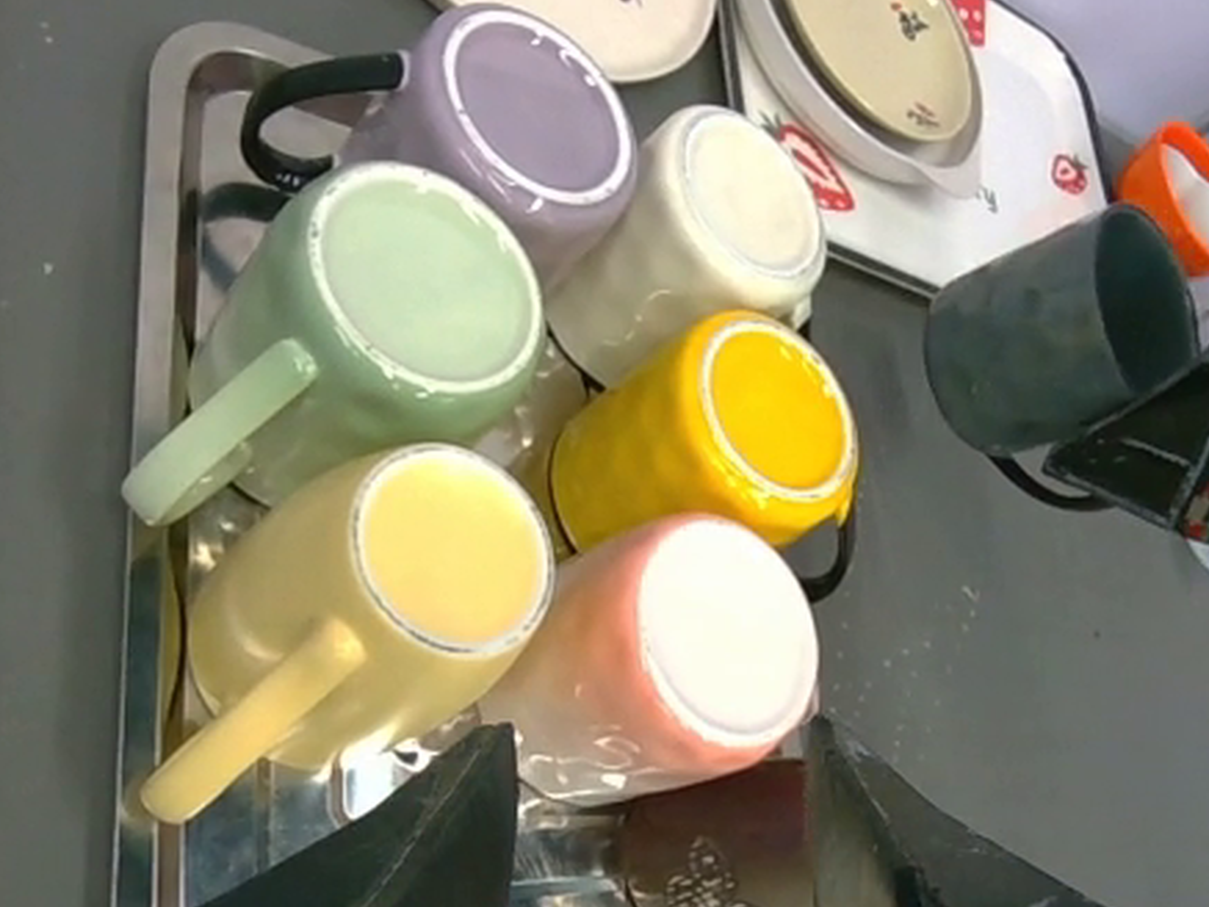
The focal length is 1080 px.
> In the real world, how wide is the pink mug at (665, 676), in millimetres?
Around 78 mm.
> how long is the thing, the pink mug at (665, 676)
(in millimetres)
Around 113 mm.
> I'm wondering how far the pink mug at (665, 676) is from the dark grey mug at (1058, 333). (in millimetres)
Around 234 mm.
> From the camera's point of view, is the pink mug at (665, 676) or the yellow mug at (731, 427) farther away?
The yellow mug.
